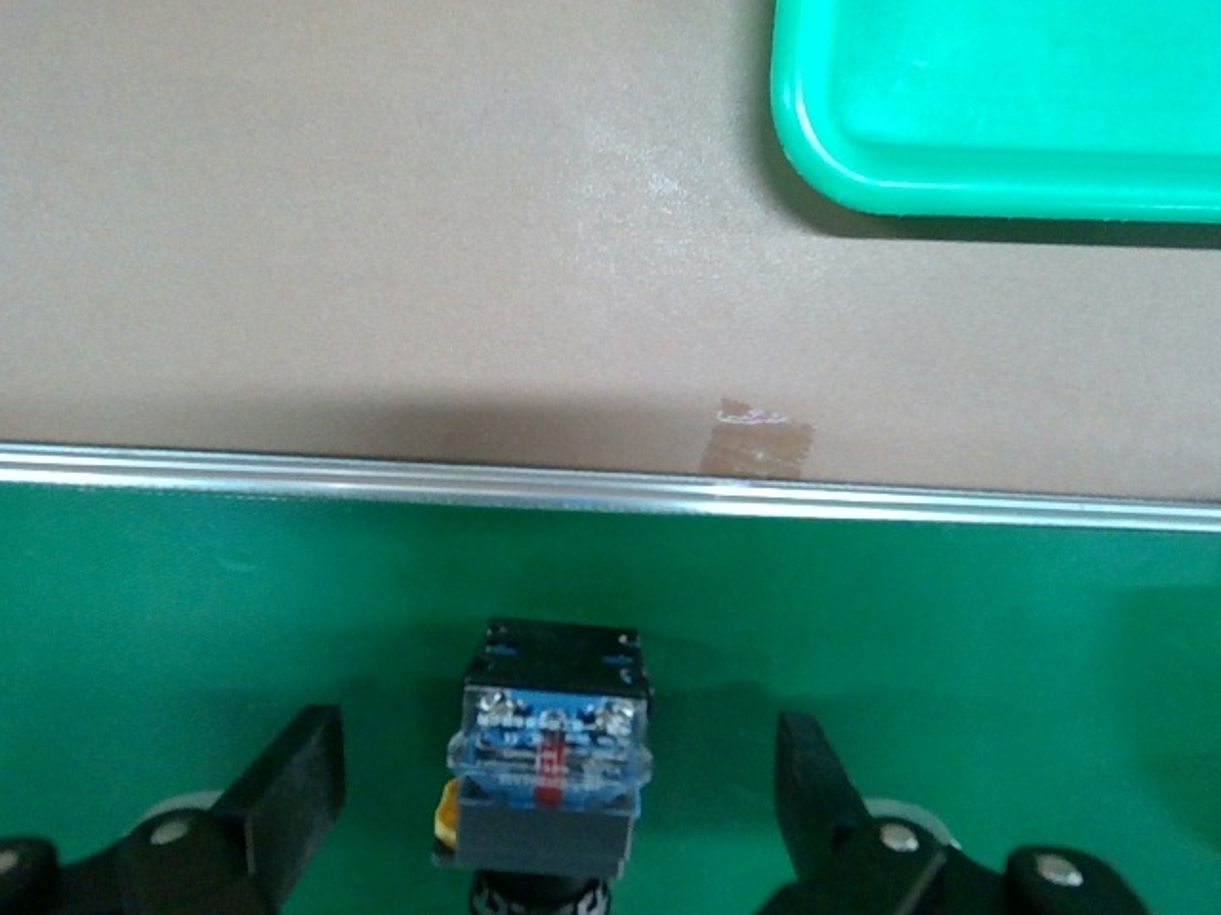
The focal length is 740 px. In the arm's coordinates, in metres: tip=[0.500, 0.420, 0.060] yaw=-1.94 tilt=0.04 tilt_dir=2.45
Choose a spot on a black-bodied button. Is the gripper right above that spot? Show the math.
Black-bodied button: at (552, 752)
Going straight down, the gripper lands at: (566, 729)
Error right in the picture: about 0.000 m
Error up in the picture: about 0.015 m (measured in the arm's xy plane; from this camera angle, the point appears below the landing spot)
Picture right, in the arm's axes = (cos(yaw), sin(yaw)) = (cos(-1.94), sin(-1.94)) = (-0.361, -0.933)
Picture up, in the arm's axes = (-sin(yaw), cos(yaw)) = (0.933, -0.361)
Move = error right * picture right + error up * picture up = 0.000 * (-0.361, -0.933) + 0.015 * (0.933, -0.361) = (0.014, -0.005) m
Target = tip + move = (0.500, 0.420) + (0.014, -0.005) = (0.514, 0.415) m
Length of the move = sqrt(0.014^2 + (-0.005)^2) = 0.015 m
Lined up (within 0.02 m)? 0.015 < 0.02, so yes
